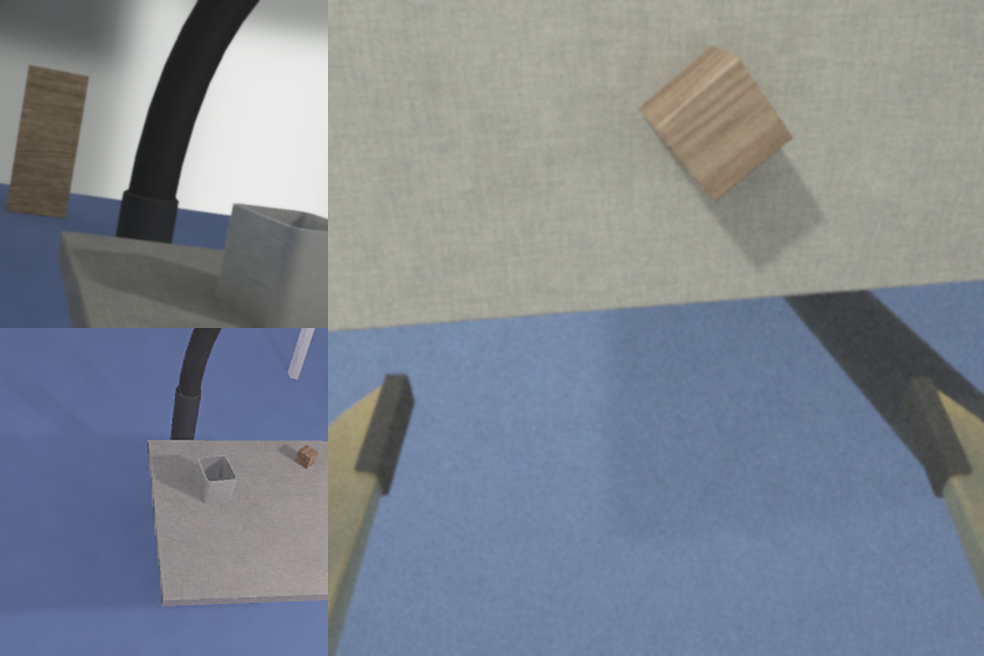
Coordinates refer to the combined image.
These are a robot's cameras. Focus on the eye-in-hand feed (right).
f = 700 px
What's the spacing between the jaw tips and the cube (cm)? 17.9 cm
